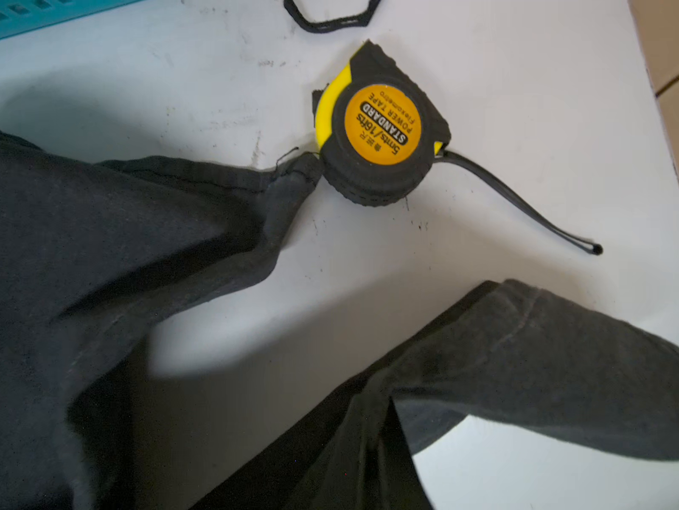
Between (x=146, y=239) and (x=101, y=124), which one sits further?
(x=101, y=124)

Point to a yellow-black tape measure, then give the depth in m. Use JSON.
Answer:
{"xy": [379, 132], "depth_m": 0.146}

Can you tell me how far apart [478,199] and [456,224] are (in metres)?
0.022

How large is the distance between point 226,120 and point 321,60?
0.227 ft

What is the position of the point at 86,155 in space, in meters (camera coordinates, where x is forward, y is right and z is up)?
(0.176, -0.143, 0.053)

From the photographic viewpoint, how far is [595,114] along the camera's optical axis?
0.189 meters

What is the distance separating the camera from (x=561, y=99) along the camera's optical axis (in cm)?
18.8

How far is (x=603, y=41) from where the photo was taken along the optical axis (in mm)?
192

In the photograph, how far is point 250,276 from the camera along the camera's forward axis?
164 mm

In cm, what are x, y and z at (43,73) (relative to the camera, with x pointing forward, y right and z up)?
(17.7, -16.6, 9.6)

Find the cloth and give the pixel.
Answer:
[526, 361]

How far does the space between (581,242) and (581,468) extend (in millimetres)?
145

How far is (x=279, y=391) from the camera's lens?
177 millimetres

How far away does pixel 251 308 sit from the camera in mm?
178

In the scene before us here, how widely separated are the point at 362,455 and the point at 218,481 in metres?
0.152

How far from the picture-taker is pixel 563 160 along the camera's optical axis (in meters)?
0.186

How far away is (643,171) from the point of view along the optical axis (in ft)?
0.623

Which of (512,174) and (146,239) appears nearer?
(146,239)
